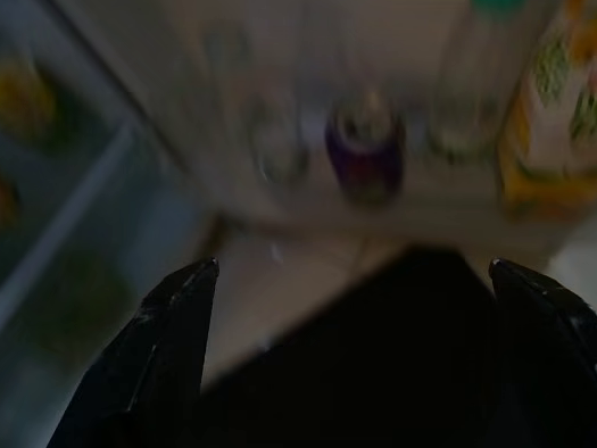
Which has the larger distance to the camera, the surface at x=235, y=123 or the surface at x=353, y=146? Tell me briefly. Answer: The surface at x=235, y=123 is the more distant one.
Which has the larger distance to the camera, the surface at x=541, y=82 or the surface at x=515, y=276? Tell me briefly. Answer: The surface at x=541, y=82 is the more distant one.
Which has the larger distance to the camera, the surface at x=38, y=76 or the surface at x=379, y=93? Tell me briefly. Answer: The surface at x=38, y=76 is the more distant one.
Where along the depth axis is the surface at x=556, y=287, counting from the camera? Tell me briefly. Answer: Roughly 8.5 cm.
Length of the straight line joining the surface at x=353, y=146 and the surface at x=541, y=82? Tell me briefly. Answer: Somewhere around 12.6 cm.
